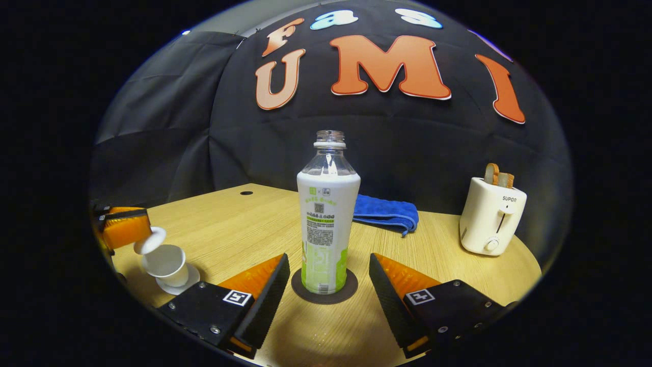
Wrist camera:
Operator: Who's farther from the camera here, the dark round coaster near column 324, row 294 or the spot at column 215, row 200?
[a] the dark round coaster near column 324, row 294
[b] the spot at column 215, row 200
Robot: [b]
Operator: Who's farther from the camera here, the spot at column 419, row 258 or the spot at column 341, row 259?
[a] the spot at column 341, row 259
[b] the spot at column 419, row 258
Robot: [b]
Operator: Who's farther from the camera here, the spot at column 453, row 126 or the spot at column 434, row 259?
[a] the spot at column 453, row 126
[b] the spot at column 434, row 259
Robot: [a]
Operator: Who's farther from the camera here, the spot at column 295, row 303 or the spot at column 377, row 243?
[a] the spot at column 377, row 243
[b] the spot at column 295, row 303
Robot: [a]
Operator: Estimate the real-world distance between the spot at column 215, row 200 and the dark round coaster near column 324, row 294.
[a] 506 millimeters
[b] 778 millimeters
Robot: [a]
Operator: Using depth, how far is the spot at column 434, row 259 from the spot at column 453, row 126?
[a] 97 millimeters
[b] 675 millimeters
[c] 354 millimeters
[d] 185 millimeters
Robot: [c]
